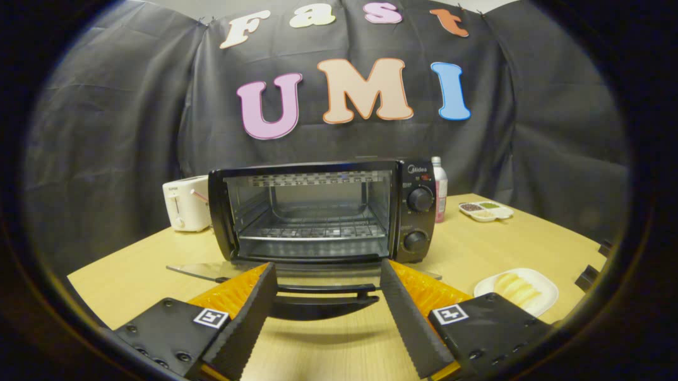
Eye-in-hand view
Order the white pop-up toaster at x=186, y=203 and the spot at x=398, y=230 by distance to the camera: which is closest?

The spot at x=398, y=230

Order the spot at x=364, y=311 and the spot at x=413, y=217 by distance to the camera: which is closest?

The spot at x=364, y=311

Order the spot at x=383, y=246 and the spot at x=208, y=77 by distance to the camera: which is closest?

The spot at x=383, y=246

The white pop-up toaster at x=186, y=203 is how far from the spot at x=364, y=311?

539 millimetres

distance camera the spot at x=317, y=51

671 millimetres

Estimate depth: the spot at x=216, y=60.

697 millimetres

